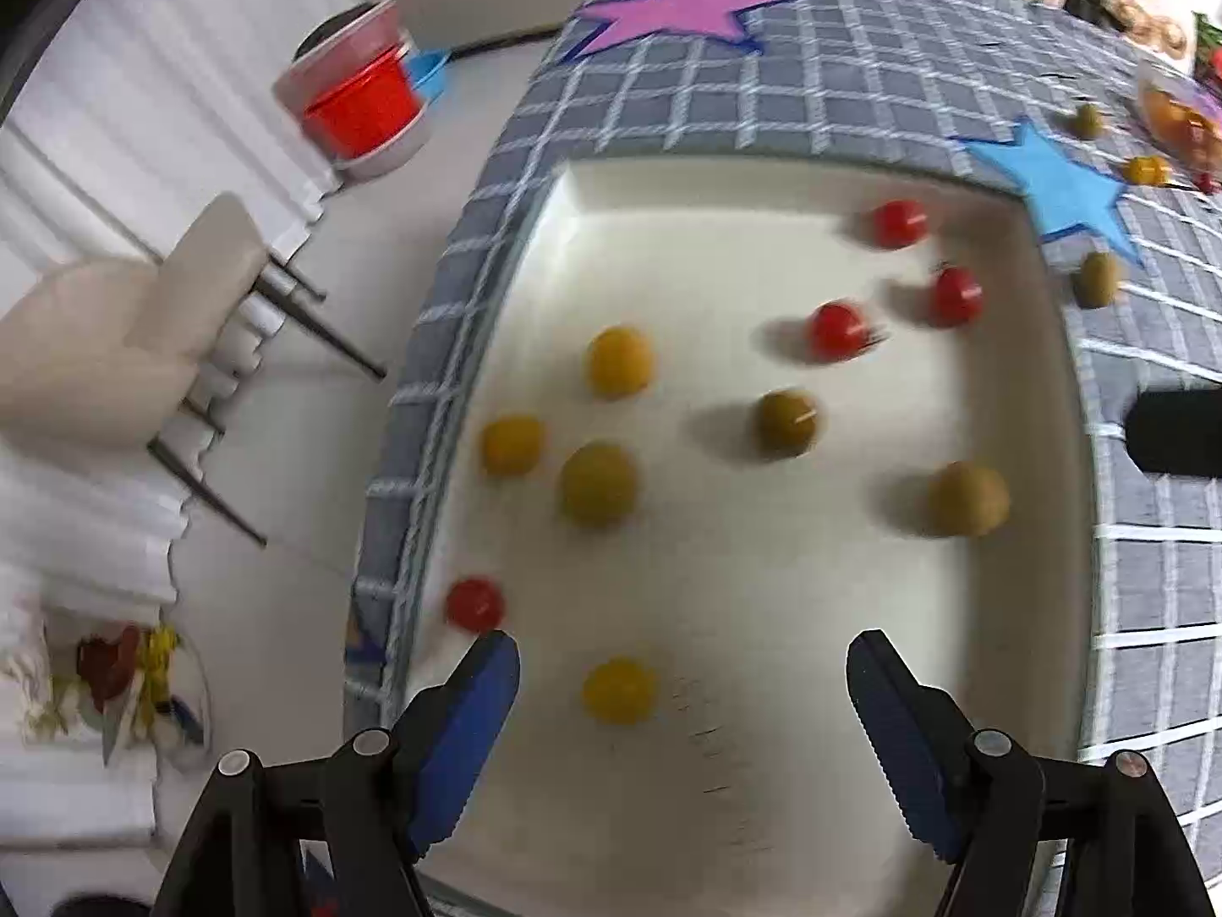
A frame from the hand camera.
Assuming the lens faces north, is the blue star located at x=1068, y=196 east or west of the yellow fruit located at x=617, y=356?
east

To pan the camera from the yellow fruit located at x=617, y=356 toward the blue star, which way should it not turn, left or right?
left

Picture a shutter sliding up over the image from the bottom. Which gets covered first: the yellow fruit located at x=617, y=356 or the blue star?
the yellow fruit

